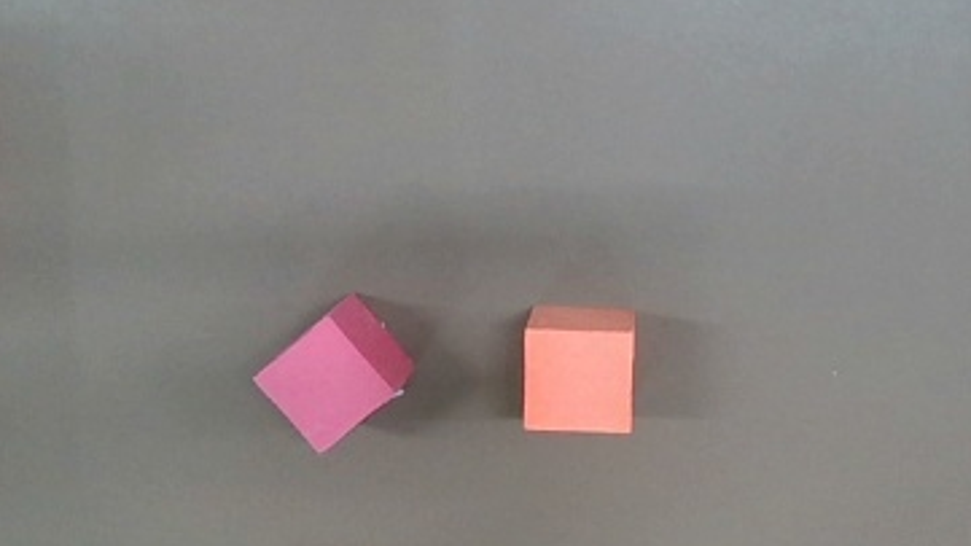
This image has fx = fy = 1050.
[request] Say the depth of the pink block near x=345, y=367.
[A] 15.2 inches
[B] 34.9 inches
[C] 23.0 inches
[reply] C
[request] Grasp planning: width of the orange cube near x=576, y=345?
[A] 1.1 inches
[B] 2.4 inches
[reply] B
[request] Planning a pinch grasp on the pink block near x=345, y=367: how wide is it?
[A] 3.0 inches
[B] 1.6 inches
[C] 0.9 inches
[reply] A
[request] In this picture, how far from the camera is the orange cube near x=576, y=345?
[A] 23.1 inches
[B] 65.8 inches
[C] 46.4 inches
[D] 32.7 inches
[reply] A
